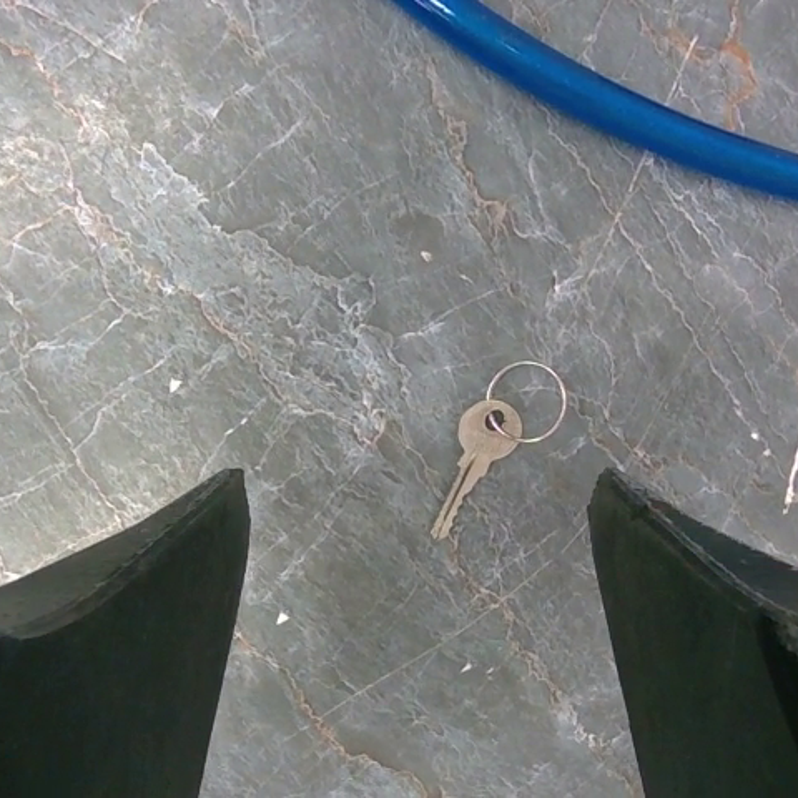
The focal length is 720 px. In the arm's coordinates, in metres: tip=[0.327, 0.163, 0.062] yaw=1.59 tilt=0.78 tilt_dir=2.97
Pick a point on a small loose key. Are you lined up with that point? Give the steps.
Small loose key: at (472, 453)
Where the gripper would land, going straight down: (387, 437)
Offset right in the image ~ 0.024 m
Offset up in the image ~ -0.004 m
Image right, in the arm's axes = (cos(yaw), sin(yaw)) = (cos(1.59), sin(1.59)) = (-0.019, 1.000)
Image up, in the arm's axes = (-sin(yaw), cos(yaw)) = (-1.000, -0.019)
Move = offset right * image right + offset up * image up = 0.024 * (-0.019, 1.000) + (-0.004) * (-1.000, -0.019) = (0.004, 0.024) m
New position = tip + move = (0.327, 0.163) + (0.004, 0.024) = (0.331, 0.187) m
Length of the move = sqrt(0.004**2 + 0.024**2) = 0.024 m
Lined up (within 0.02 m)? 0.024 >= 0.02, so no
